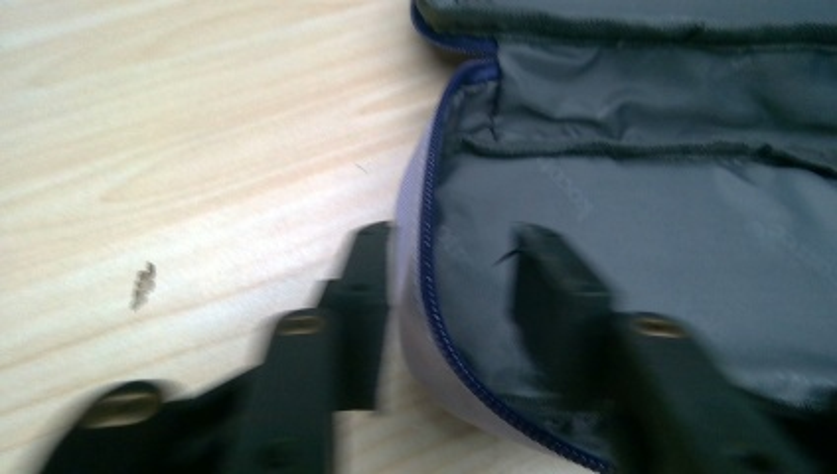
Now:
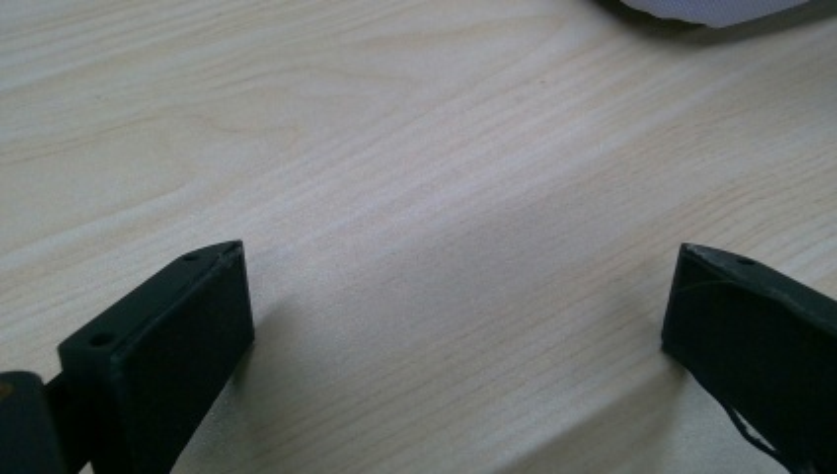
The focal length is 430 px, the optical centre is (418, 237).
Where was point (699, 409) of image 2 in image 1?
out of view
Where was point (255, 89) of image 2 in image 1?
out of view
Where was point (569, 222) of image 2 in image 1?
out of view
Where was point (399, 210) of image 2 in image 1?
out of view
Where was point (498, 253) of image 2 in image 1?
out of view
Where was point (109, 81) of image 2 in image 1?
out of view
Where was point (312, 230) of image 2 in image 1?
out of view
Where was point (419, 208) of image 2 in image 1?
out of view
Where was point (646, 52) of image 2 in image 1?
out of view
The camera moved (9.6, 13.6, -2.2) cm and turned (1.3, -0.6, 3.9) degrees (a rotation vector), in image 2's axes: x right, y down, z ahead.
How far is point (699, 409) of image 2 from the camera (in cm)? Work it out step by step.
Match in image 1: out of view, so can't triangulate
Estimated depth ≈ 9.2 cm
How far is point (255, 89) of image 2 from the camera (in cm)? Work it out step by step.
Match in image 1: out of view, so can't triangulate
Estimated depth ≈ 13.3 cm
